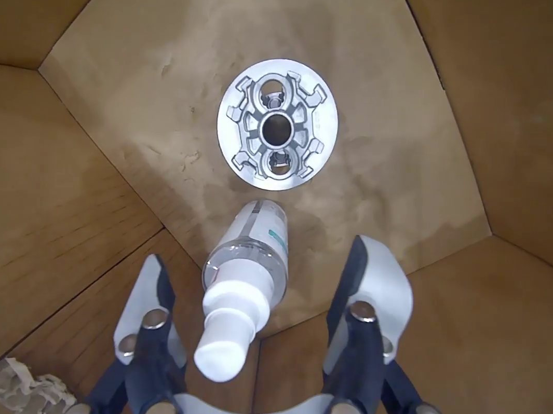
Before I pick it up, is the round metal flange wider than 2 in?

yes

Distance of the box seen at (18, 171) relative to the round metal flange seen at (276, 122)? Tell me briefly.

Just about 5.8 in.

